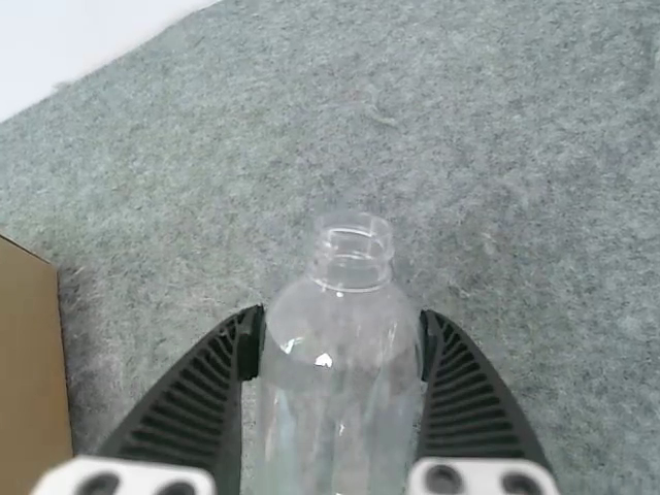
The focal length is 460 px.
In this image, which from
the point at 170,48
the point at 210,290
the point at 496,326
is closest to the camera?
the point at 496,326

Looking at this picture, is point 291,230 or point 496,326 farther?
point 291,230

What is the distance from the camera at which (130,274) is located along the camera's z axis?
28.2 cm

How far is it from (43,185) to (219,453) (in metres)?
0.34

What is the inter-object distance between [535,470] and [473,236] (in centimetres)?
17.0

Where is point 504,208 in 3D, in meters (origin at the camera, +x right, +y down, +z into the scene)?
(0.084, -0.020, 0.237)

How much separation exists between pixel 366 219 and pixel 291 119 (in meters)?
0.10

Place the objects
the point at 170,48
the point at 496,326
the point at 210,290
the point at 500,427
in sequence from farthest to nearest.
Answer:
the point at 170,48 → the point at 210,290 → the point at 496,326 → the point at 500,427

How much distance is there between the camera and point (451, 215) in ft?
0.80

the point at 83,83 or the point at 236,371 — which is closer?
the point at 236,371

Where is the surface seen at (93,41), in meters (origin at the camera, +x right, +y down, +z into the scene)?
(-0.213, -0.179, 0.403)

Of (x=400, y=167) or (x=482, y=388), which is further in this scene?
(x=400, y=167)

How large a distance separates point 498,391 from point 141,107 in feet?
1.13

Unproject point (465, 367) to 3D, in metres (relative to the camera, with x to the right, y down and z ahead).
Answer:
(0.029, 0.027, 0.107)

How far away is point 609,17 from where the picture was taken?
0.28 meters

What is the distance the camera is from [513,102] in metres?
0.27

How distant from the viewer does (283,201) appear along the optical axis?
0.909 feet

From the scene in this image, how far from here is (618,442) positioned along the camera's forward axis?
7.05 inches

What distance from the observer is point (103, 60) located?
411mm

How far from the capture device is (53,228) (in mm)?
320

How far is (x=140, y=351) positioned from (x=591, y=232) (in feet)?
0.78

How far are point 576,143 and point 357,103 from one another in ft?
0.43

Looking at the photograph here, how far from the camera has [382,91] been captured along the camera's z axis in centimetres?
29.7
